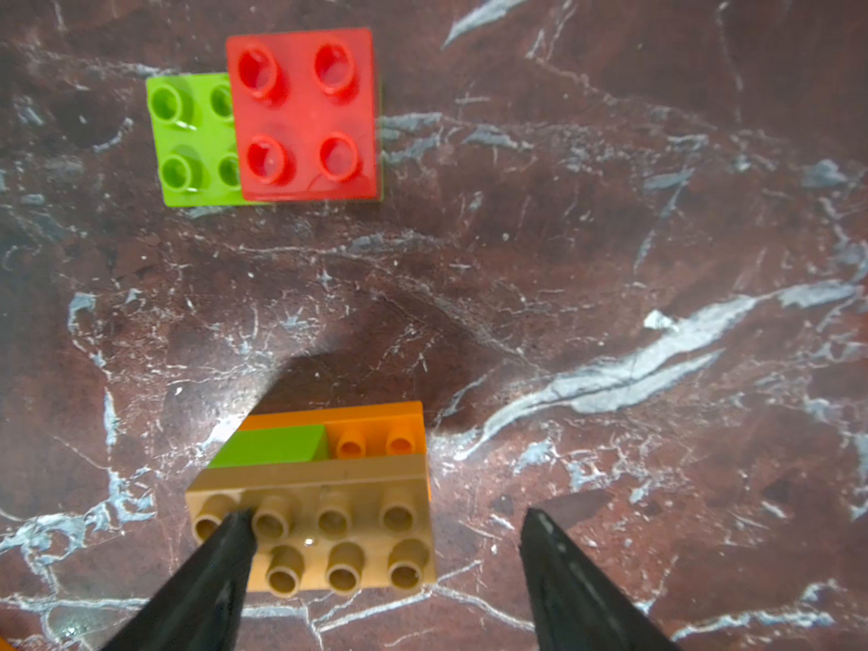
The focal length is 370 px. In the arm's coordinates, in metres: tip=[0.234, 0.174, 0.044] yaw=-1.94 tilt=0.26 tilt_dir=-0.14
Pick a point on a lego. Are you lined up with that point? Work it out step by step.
Lego: pixel (301, 75)
Where the gripper would land: (387, 528)
Gap right in the picture ≈ -0.021 m
Gap up in the picture ≈ 0.100 m
Picture right, in the arm's axes = (cos(yaw), sin(yaw)) = (cos(-1.94), sin(-1.94)) = (-0.361, -0.933)
Picture up, in the arm's axes = (-sin(yaw), cos(yaw)) = (0.933, -0.361)
Move = gap right × picture right + gap up × picture up = -0.021 × (-0.361, -0.933) + 0.100 × (0.933, -0.361) = (0.101, -0.017) m
New position = tip + move = (0.234, 0.174) + (0.101, -0.017) = (0.335, 0.157) m
Length of the move = √(0.101² + (-0.017)²) = 0.102 m
Lined up (within 0.02 m)? 0.102 ≥ 0.02, so no
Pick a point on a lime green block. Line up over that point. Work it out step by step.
Lime green block: pixel (286, 444)
Where the gripper would land: (387, 528)
Gap right in the picture ≈ -0.031 m
Gap up in the picture ≈ 0.011 m
Picture right, in the arm's axes = (cos(yaw), sin(yaw)) = (cos(-1.94), sin(-1.94)) = (-0.361, -0.933)
Picture up, in the arm's axes = (-sin(yaw), cos(yaw)) = (0.933, -0.361)
Move = gap right × picture right + gap up × picture up = -0.031 × (-0.361, -0.933) + 0.011 × (0.933, -0.361) = (0.021, 0.025) m
New position = tip + move = (0.234, 0.174) + (0.021, 0.025) = (0.255, 0.199) m
Length of the move = √(0.021² + 0.025²) = 0.033 m
Lined up before the move (within 0.02 m)? 0.033 ≥ 0.02, so no
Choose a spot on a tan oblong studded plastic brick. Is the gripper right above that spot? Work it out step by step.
Tan oblong studded plastic brick: pixel (348, 509)
Where the gripper would land: (387, 528)
Gap right in the picture ≈ -0.010 m
Gap up in the picture ≈ 0.008 m
Picture right, in the arm's axes = (cos(yaw), sin(yaw)) = (cos(-1.94), sin(-1.94)) = (-0.361, -0.933)
Picture up, in the arm's axes = (-sin(yaw), cos(yaw)) = (0.933, -0.361)
Move = gap right × picture right + gap up × picture up = -0.010 × (-0.361, -0.933) + 0.008 × (0.933, -0.361) = (0.011, 0.006) m
New position = tip + move = (0.234, 0.174) + (0.011, 0.006) = (0.245, 0.180) m
Length of the move = √(0.011² + 0.006²) = 0.013 m
Lined up (within 0.02 m)? 0.013 < 0.02, so yes
